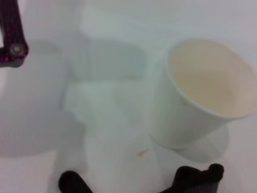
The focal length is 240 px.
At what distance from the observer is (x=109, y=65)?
286 millimetres

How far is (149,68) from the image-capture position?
0.301 m

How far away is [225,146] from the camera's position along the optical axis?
0.273 metres

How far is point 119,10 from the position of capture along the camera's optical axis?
34.1 centimetres

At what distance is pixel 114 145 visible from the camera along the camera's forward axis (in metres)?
0.237

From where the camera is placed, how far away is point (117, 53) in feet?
0.980

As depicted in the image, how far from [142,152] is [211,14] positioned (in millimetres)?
274

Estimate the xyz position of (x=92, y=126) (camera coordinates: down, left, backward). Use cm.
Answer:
(2.9, 3.8, -24.1)

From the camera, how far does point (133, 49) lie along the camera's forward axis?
0.310m

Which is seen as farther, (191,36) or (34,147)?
(191,36)

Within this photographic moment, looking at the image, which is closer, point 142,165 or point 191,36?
point 142,165

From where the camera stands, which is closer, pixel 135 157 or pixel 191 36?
pixel 135 157

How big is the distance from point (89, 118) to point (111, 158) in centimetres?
4.5

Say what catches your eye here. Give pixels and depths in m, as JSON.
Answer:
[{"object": "faint orange-brown fleck", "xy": [142, 152], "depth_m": 0.241}]

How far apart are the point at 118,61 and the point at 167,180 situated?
0.144m

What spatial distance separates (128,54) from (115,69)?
0.032 m

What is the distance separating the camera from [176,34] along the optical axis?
34.8 centimetres

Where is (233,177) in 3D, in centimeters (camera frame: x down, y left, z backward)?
(8.4, -10.6, -25.5)
